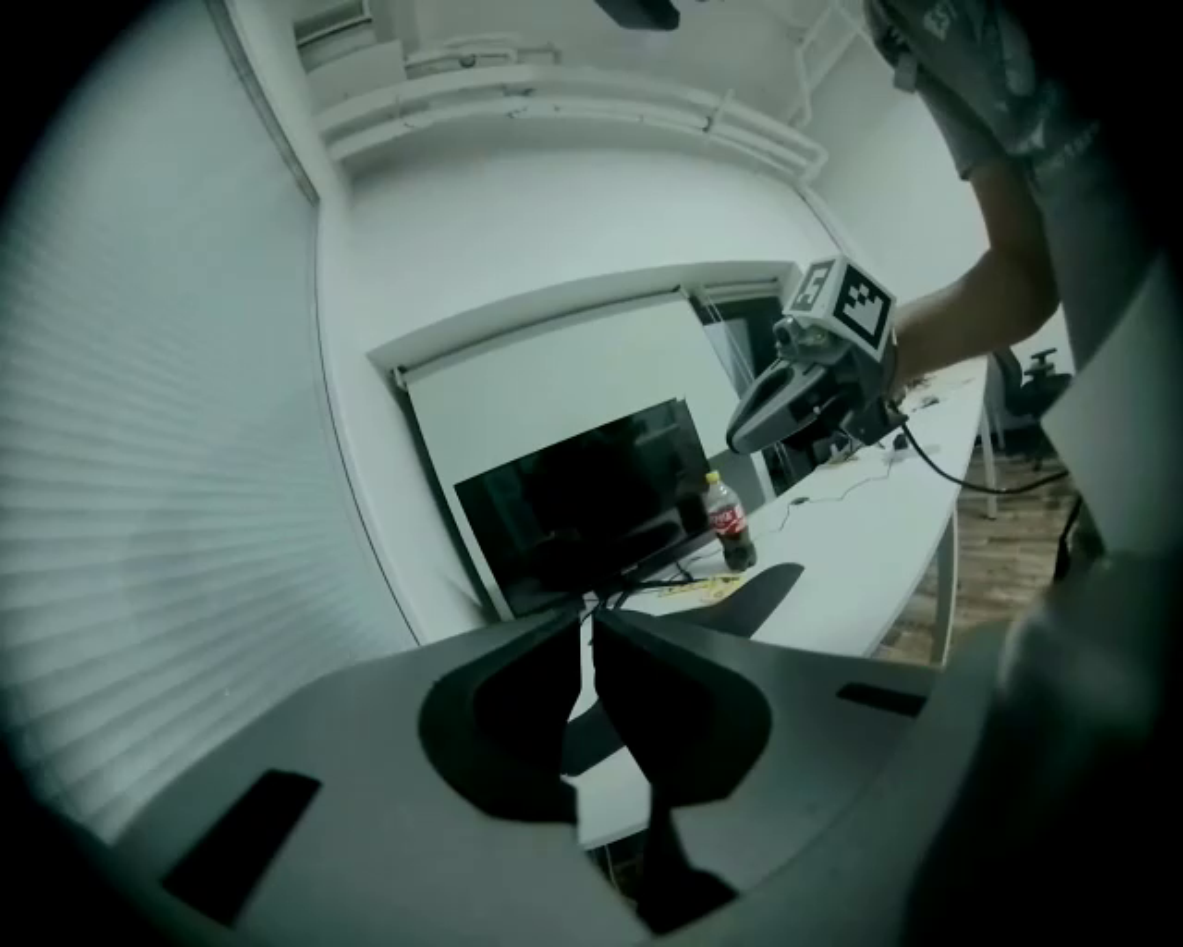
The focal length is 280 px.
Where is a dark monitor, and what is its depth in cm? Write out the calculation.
Pixel: (601, 504)
Opposite edges: (485, 555), (707, 466)
Apparent span = √((707 - 485)² + (555 - 466)²) = 239 px
Physical span ≈ 61.2 cm
Depth = focal length × physical span / apparent span = 280 × 61.2 / 239 = 71.7 cm
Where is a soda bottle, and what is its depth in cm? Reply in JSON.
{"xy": [725, 511], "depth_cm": 61.9}
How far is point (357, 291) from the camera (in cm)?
73.7
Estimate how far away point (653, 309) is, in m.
1.147
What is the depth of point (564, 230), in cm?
92.6
